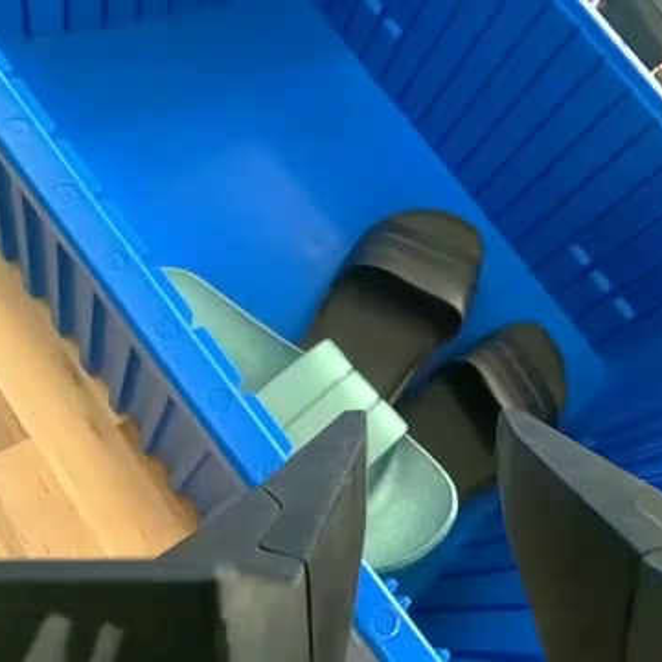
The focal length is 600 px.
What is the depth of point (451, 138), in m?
0.60
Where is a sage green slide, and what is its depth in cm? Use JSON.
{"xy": [309, 387], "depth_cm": 34.7}
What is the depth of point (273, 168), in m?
0.52
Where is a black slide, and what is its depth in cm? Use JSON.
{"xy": [392, 313], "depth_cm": 47.3}
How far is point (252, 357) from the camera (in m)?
0.40
